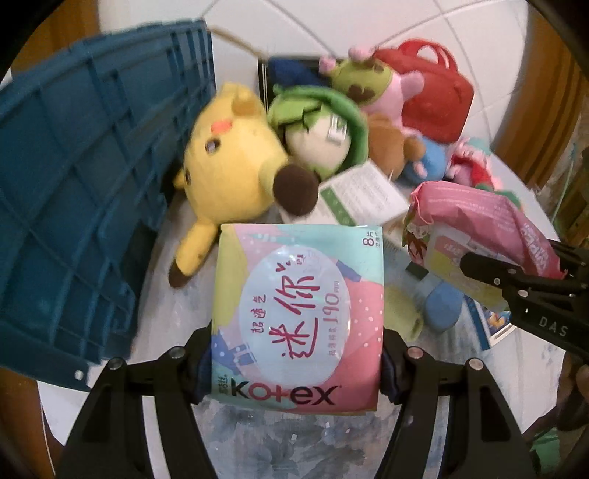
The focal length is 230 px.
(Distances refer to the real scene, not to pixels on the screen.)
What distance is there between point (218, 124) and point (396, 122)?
0.33m

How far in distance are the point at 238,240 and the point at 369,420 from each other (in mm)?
246

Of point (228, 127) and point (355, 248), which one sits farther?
point (228, 127)

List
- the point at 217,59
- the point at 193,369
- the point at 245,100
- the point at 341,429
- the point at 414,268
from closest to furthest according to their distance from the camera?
the point at 193,369, the point at 341,429, the point at 245,100, the point at 414,268, the point at 217,59

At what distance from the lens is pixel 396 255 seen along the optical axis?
27.8cm

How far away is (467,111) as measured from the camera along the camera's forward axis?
1.157ft

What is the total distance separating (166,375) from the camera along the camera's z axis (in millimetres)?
59

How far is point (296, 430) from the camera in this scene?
186 mm

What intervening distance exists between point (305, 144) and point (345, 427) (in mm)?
333

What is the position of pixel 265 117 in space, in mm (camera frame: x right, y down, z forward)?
(-36, -166, 260)

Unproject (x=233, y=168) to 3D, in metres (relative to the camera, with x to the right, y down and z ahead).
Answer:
(-0.061, -0.079, 0.217)

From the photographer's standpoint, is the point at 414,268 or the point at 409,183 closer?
the point at 414,268

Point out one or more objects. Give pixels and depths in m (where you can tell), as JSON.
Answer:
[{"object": "blue crate", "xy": [85, 177]}, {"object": "pastel Kotex pad pack", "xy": [298, 313], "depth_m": 0.078}]

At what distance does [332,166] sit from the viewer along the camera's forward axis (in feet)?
0.98

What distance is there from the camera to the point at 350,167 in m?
0.32

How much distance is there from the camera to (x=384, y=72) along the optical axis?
0.30m

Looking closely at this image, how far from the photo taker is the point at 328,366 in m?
0.07

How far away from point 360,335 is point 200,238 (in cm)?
23.9
